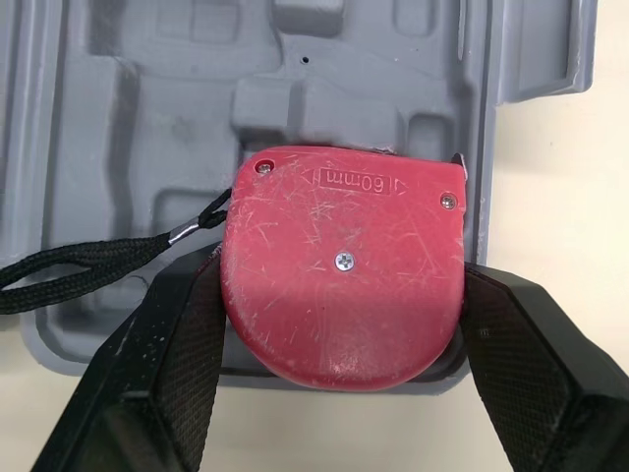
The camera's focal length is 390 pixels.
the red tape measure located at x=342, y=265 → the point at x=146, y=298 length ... 4.1 centimeters
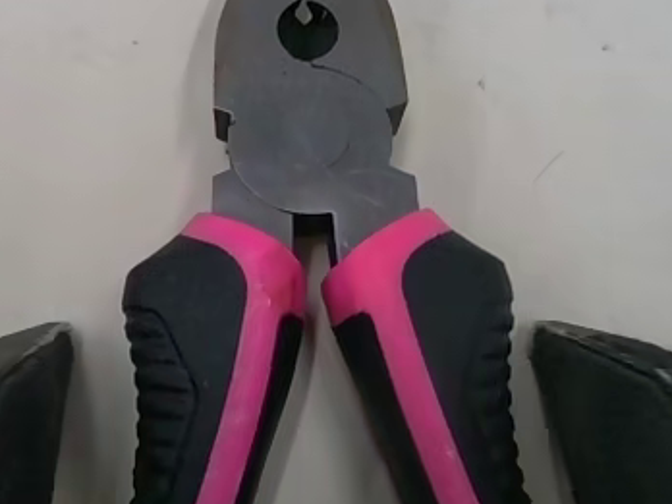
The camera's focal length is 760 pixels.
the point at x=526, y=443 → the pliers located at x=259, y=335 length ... 4.1 centimeters
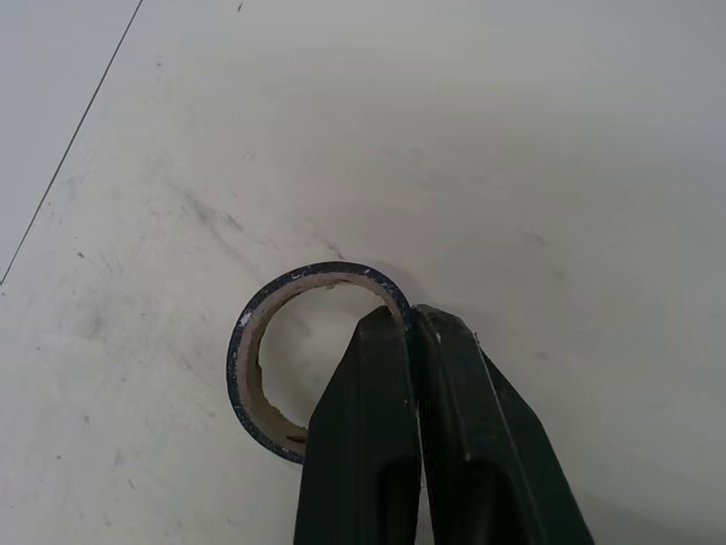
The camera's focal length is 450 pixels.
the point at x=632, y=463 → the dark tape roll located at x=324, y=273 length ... 7.4 centimeters
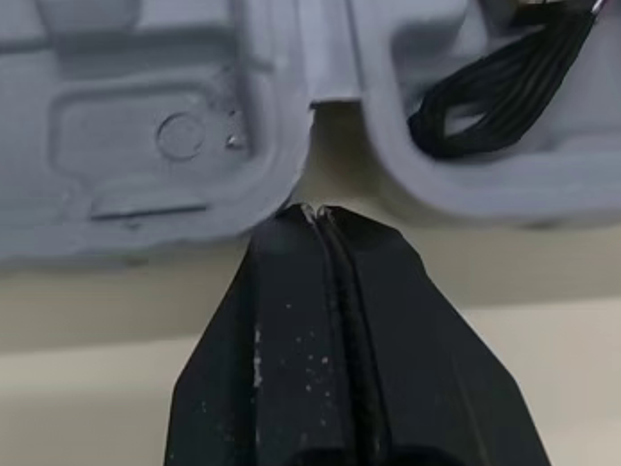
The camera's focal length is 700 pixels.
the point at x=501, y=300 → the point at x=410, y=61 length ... 3.9 centimeters
